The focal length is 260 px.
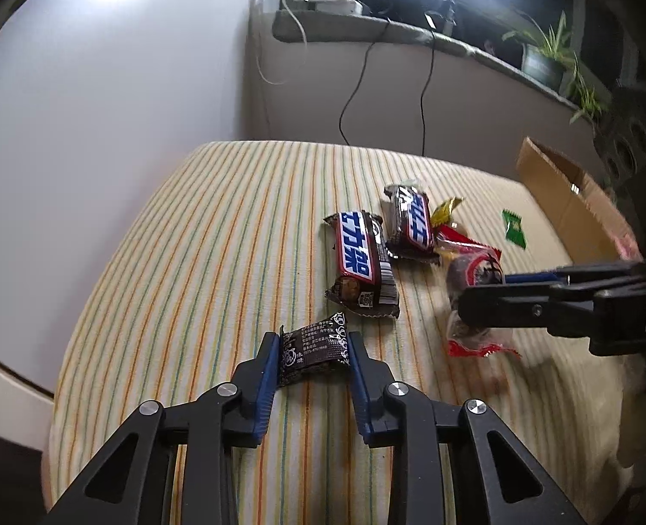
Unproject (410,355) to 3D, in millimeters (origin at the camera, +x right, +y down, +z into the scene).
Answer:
(46, 48, 126)

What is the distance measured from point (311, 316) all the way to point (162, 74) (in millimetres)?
282

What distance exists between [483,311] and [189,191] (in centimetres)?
22.7

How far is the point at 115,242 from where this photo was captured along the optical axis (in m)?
0.17

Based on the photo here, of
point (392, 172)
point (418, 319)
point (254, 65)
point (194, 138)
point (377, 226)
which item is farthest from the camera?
point (254, 65)

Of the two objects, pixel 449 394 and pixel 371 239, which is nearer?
pixel 449 394

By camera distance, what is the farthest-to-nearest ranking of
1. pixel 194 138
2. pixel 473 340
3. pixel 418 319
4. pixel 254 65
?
pixel 254 65
pixel 194 138
pixel 418 319
pixel 473 340

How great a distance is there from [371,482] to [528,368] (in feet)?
0.39

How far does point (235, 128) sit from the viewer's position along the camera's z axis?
0.45m

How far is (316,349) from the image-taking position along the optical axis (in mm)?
115

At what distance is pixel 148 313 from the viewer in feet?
0.41

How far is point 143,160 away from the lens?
7.82 inches

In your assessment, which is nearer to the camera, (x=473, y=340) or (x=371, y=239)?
(x=473, y=340)

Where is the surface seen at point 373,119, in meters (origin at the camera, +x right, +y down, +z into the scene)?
(0.114, -0.320, 0.520)

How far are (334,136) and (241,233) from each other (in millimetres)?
475

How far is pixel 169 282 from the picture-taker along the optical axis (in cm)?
14.0

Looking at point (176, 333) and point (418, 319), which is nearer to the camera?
point (176, 333)

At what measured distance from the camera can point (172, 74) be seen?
0.661ft

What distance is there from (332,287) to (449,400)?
3.42 inches

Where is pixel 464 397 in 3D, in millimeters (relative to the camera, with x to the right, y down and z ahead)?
(74, 69, 109)

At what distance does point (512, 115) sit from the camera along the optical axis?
1.526 ft

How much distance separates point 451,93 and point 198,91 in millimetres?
519

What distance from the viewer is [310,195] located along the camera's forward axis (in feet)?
0.68
